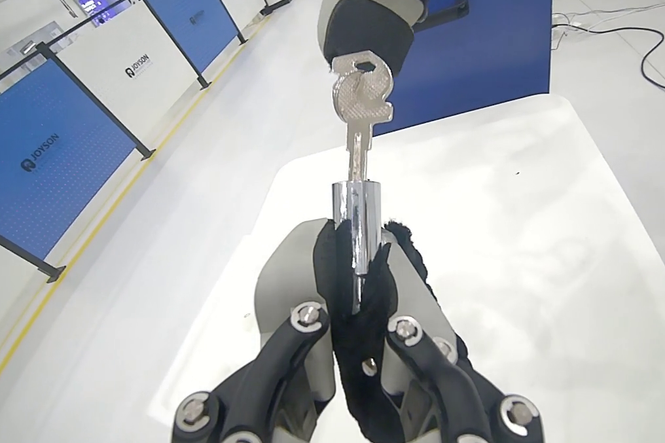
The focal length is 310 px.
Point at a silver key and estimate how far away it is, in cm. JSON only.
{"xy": [360, 94], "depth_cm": 11.9}
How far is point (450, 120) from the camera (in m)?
0.609
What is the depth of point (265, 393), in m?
0.068
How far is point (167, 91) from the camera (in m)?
3.447
